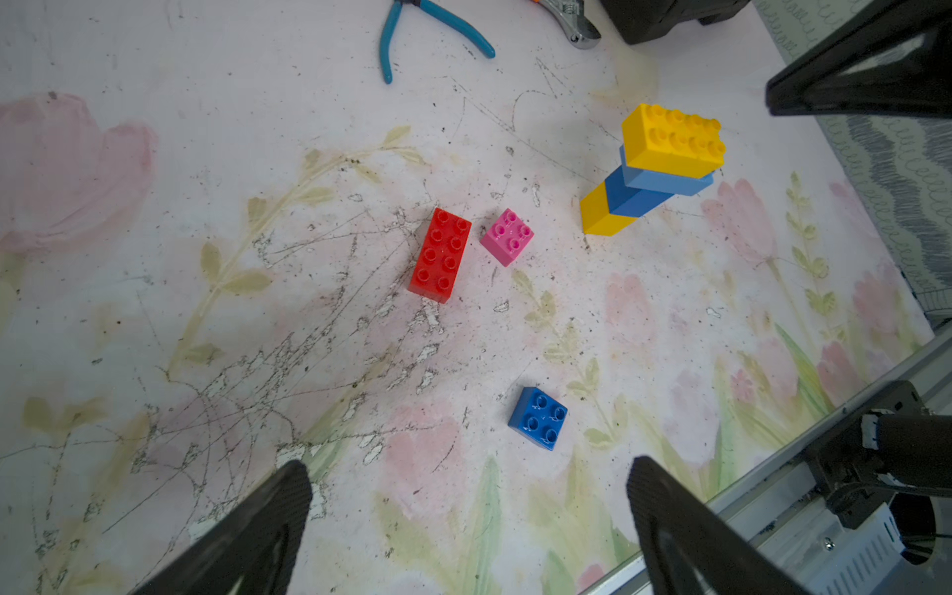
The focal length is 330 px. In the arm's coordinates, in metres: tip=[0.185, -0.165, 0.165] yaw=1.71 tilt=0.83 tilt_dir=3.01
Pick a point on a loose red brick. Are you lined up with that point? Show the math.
Loose red brick: pixel (442, 255)
Spot straight below the gripper: (410, 436)
Offset right in the picture: about 0.016 m
Offset up in the picture: about 0.123 m
Picture right, in the arm's axes = (cos(yaw), sin(yaw)) = (cos(1.71), sin(1.71)) = (-0.139, 0.990)
Picture up, in the arm's axes = (-sin(yaw), cos(yaw)) = (-0.990, -0.139)
Move = offset right * picture right + offset up * picture up = 0.016 * (-0.139, 0.990) + 0.123 * (-0.990, -0.139) = (-0.124, -0.001) m
Goal = tip + move = (0.185, -0.165) + (-0.124, -0.001) = (0.061, -0.166) m
Distance to move = sqrt((-0.124)^2 + (-0.001)^2) = 0.124 m
Lined up (within 0.02 m)? 0.124 >= 0.02, so no
